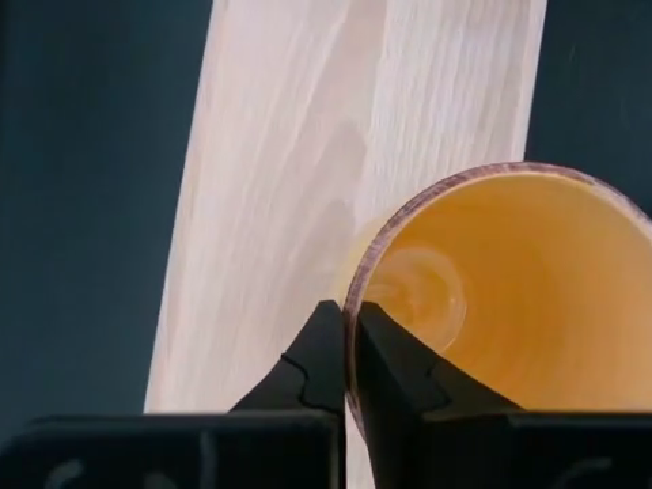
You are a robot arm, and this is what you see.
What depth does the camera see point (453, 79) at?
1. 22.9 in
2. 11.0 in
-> 2. 11.0 in
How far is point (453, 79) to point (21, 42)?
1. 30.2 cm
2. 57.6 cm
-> 1. 30.2 cm
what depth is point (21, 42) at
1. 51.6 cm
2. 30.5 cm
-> 2. 30.5 cm
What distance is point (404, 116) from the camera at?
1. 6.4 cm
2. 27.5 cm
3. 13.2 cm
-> 2. 27.5 cm
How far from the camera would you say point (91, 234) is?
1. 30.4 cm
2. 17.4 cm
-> 1. 30.4 cm
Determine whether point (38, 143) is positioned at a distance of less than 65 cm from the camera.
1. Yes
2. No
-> 1. Yes
